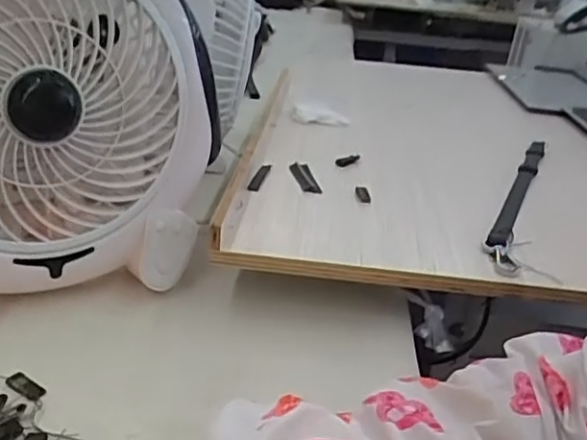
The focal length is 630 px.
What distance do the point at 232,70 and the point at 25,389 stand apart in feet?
1.128

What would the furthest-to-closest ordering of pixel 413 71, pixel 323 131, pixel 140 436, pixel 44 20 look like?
pixel 413 71, pixel 323 131, pixel 44 20, pixel 140 436

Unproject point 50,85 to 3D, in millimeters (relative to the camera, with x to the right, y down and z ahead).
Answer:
(-141, -78, 359)

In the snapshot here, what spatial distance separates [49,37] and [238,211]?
190mm

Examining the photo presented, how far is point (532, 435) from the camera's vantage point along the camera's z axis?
26.0 cm

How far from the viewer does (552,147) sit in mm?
696

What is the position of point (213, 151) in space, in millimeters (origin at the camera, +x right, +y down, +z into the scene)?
(-60, -51, 468)

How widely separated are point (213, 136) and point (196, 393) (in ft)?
0.618

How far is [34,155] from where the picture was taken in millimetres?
373

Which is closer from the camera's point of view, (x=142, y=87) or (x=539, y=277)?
(x=539, y=277)

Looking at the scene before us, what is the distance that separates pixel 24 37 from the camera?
0.354 m

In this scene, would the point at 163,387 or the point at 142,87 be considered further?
the point at 142,87

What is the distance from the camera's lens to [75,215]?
1.327 feet

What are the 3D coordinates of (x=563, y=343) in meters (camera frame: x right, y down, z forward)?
(0.145, 0.066, 0.342)

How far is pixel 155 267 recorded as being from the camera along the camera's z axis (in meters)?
0.442

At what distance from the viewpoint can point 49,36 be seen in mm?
361

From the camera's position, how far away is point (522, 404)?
0.276m

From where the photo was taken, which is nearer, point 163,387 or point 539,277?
point 163,387

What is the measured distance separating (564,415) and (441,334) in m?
0.177

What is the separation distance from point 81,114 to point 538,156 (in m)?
0.493

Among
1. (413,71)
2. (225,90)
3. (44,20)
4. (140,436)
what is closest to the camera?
(140,436)

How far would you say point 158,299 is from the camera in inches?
17.55

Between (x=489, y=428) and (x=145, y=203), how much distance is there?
0.884 feet
